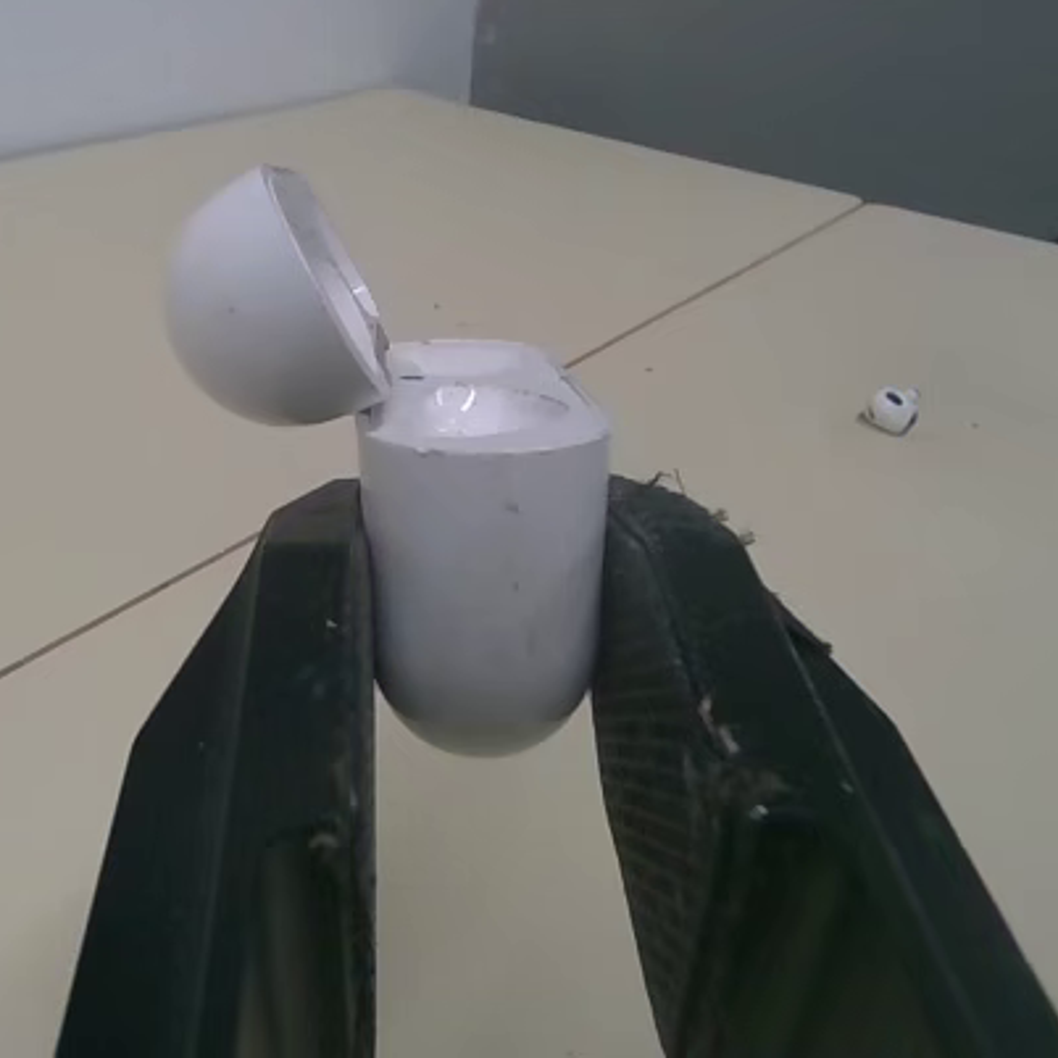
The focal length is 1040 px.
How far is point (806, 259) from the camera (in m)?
0.51
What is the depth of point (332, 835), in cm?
5.8
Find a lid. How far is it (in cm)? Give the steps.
Pixel: (277, 335)
Edges: (206, 205), (328, 421)
Size in pixels = sqrt((328 - 206)^2 + (421 - 205)^2) = 248 px
Actual size ≈ 1.9 cm
Distance = focal length * actual size / size in pixels = 1040 * 1.9 / 248 = 8.0 cm
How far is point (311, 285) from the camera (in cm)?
7.5
